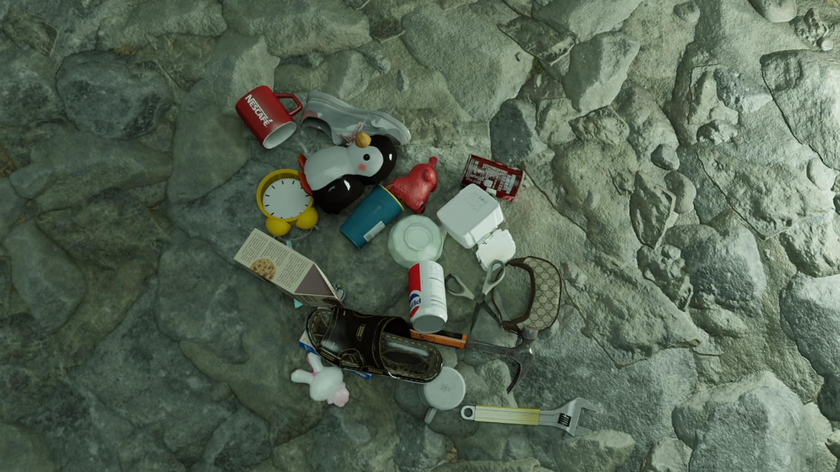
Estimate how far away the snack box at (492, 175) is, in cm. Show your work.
Edges: (464, 169), (519, 187)
Physical span ≈ 12.1 cm
Apparent span = √((519 − 464)² + (187 − 169)²) = 58 px
Focal length ≈ 600 px
Depth = focal length × physical span ÷ apparent span = 600 × 12.1 ÷ 58 = 125.2 cm
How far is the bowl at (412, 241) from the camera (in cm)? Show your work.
Edges: (387, 241), (443, 241)
Physical span ≈ 11.3 cm
Apparent span = 443 − 387 = 56 px
Depth = focal length × physical span ÷ apparent span = 600 × 11.3 ÷ 56 = 121.1 cm
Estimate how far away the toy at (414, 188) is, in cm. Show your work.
Edges: (436, 157), (396, 198)
Physical span ≈ 11.9 cm
Apparent span = √((436 − 396)² + (198 − 157)²) = 57 px
Depth = focal length × physical span ÷ apparent span = 600 × 11.9 ÷ 57 = 125.3 cm
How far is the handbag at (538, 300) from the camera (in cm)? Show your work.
Edges: (517, 258), (516, 333)
Physical span ≈ 15.4 cm
Apparent span = √((517 − 516)² + (333 − 258)²) = 75 px
Depth = focal length × physical span ÷ apparent span = 600 × 15.4 ÷ 75 = 123.2 cm
